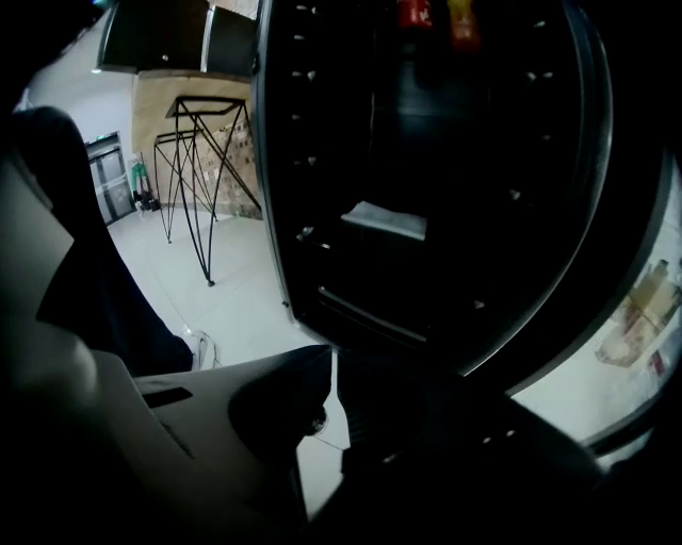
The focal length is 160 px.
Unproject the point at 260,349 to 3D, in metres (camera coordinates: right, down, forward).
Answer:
(-0.225, 0.224, 0.395)

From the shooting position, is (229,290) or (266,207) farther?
(229,290)

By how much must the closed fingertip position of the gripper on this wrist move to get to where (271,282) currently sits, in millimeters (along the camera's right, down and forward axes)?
(-271, -1, 502)

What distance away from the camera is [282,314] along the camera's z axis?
1.623 feet

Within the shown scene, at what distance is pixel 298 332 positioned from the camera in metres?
0.448

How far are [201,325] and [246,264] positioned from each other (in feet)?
1.129

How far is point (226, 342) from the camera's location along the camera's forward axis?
0.398m

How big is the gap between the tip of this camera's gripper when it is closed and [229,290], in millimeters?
633

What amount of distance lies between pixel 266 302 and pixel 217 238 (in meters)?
0.755

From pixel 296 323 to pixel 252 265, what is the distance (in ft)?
1.425

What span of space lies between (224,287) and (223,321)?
0.586 ft

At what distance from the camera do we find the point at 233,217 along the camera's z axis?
1.230 m

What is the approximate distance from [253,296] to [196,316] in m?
0.227

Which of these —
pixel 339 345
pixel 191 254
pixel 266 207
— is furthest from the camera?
pixel 191 254

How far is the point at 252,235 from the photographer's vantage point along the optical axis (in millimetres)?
935

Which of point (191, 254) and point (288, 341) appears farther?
point (191, 254)

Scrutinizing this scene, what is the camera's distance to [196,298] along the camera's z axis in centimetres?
51.3

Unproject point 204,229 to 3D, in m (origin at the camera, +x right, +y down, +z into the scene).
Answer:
(-1.109, -0.325, 1.052)

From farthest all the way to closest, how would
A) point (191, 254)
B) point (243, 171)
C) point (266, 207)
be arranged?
point (243, 171), point (191, 254), point (266, 207)

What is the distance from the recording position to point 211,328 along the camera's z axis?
0.425 meters

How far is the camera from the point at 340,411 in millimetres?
280

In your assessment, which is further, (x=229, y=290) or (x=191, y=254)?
(x=191, y=254)

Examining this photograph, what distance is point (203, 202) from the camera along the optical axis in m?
1.340

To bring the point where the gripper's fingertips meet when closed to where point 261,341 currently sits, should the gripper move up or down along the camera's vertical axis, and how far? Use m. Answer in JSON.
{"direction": "down", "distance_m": 0.155}

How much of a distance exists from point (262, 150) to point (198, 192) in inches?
75.10

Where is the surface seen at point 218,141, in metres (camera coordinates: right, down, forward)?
(-0.980, -1.033, 0.893)
